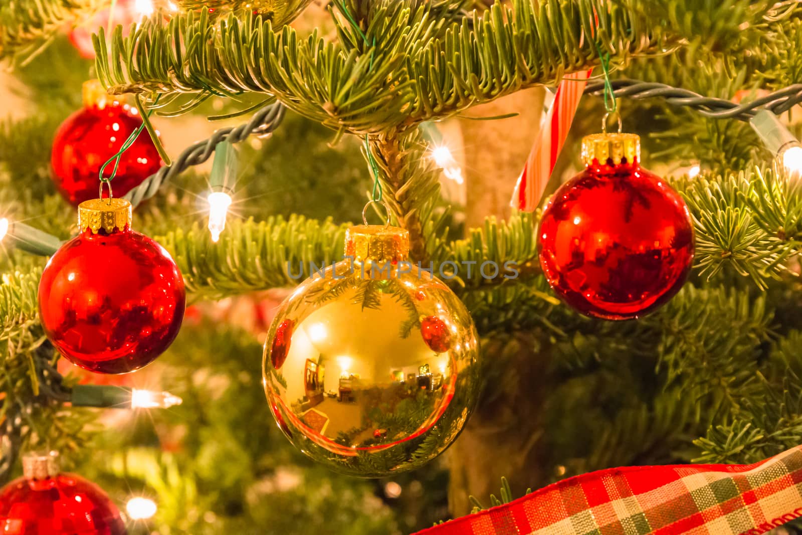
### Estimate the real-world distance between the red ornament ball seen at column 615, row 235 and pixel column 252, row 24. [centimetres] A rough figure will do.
Estimated: 12 centimetres.

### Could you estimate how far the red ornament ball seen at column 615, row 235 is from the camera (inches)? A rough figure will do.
I'd estimate 13 inches.

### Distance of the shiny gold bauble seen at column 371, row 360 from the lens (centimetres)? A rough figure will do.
Depth: 31 centimetres.

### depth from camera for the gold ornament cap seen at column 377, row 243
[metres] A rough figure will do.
0.33 metres, roughly.

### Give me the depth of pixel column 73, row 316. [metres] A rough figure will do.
Close to 0.35 metres.

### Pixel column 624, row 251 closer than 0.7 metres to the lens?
yes

